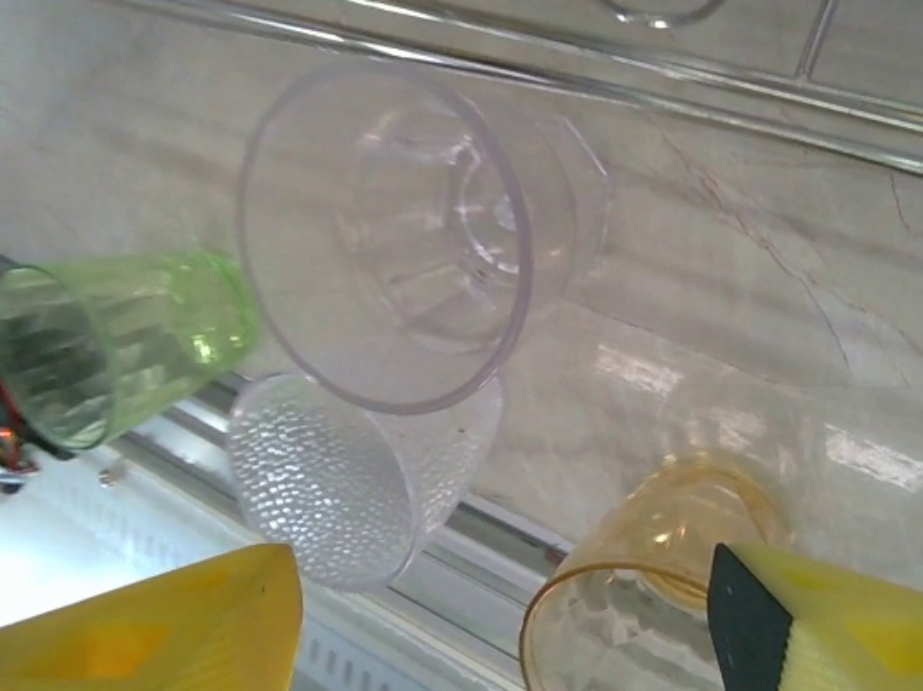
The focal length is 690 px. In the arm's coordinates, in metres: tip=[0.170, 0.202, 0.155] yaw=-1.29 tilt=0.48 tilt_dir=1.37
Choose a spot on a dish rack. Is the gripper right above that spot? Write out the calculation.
Dish rack: at (786, 75)
Where the gripper would land: (694, 329)
Error right in the picture ≈ 0.023 m
Error up in the picture ≈ 0.077 m
Picture right, in the arm's axes = (cos(yaw), sin(yaw)) = (cos(-1.29), sin(-1.29)) = (0.277, -0.961)
Picture up, in the arm's axes = (-sin(yaw), cos(yaw)) = (0.961, 0.277)
Move = error right × picture right + error up × picture up = 0.023 × (0.277, -0.961) + 0.077 × (0.961, 0.277) = (0.080, -0.001) m
Goal = tip + move = (0.170, 0.202) + (0.080, -0.001) = (0.250, 0.201) m
Distance to move = √(0.080² + (-0.001)²) = 0.080 m
Lined up (within 0.02 m)? 0.080 ≥ 0.02, so no
